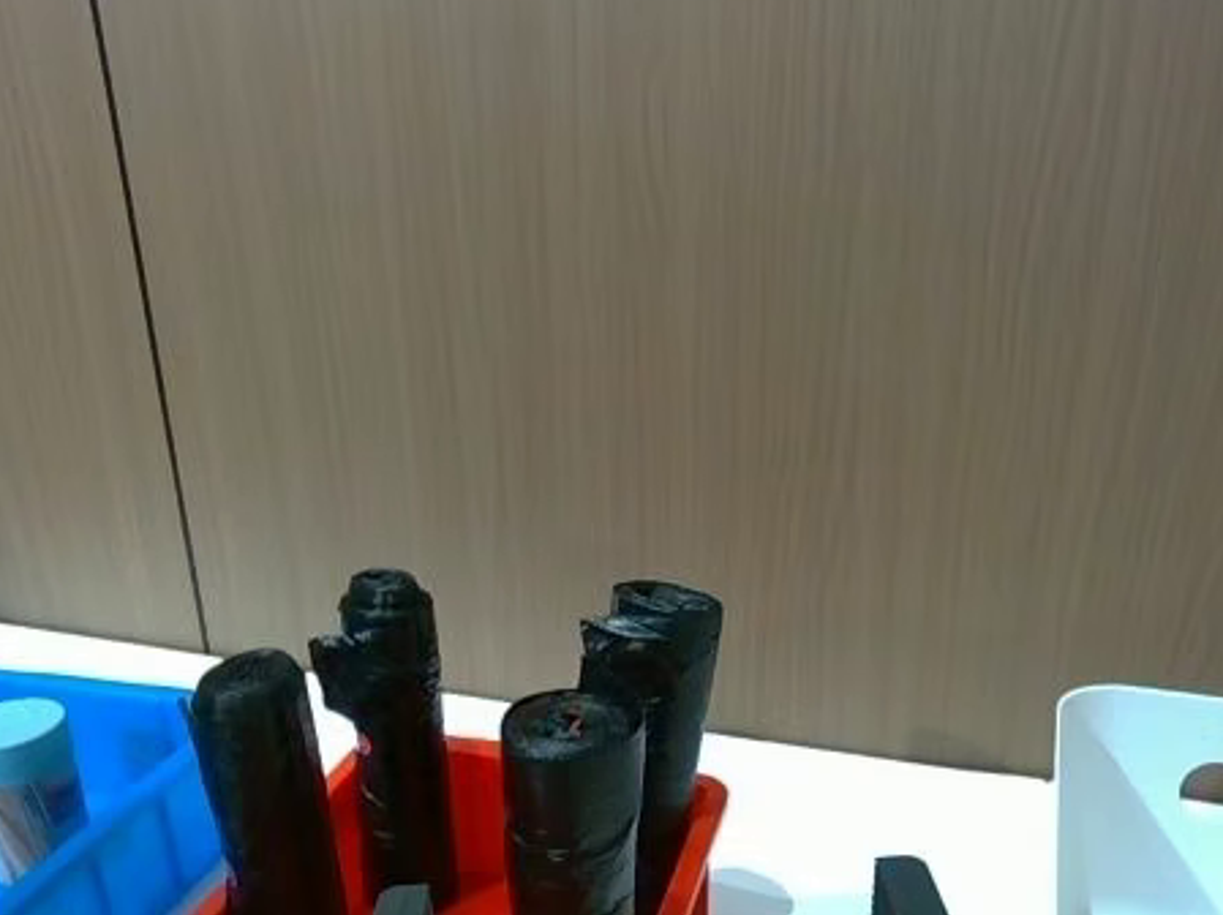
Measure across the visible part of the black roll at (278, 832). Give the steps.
Actual size ~ 3.6 cm
Edges: (222, 843), (327, 824)
Size in the image = sqrt((327 - 222)**2 + (843 - 824)**2) = 107 px
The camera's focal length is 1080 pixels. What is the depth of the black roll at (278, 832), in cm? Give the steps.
Distance = focal length * actual size / size in the image = 1080 * 3.6 / 107 = 36.3 cm
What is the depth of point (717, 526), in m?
0.616
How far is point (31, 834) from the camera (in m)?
0.504
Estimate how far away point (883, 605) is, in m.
0.601
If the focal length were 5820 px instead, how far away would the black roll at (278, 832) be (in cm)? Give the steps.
Distance = focal length * actual size / size in the image = 5820 * 3.6 / 107 = 195.8 cm
